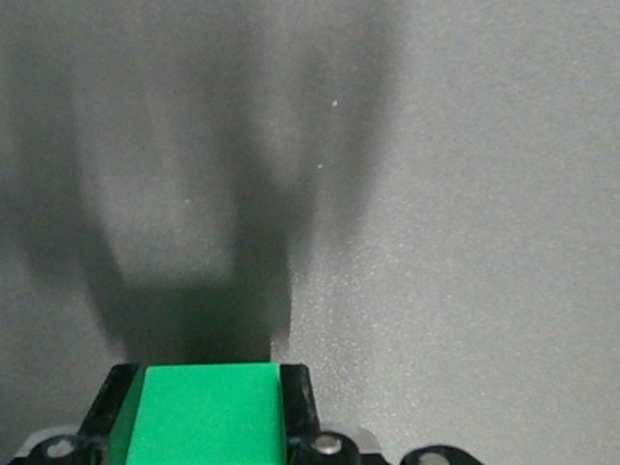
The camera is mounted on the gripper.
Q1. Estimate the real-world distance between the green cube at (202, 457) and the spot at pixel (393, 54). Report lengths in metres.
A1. 0.098 m

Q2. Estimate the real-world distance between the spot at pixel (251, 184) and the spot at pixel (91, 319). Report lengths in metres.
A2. 0.059 m

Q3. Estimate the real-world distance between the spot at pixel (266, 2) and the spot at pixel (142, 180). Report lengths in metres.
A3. 0.052 m

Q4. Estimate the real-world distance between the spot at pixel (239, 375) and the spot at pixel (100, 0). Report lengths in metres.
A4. 0.093 m

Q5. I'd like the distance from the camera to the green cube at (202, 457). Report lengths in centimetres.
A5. 13.0 cm

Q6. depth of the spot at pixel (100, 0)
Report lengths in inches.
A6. 5.1 in

